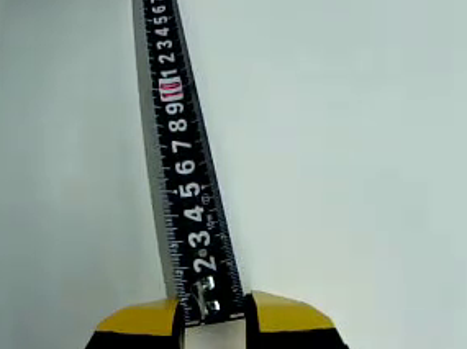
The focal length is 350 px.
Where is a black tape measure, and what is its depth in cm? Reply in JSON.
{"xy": [208, 282], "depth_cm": 11.7}
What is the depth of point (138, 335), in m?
0.078
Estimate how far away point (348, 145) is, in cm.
16.1
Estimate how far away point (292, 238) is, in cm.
13.9
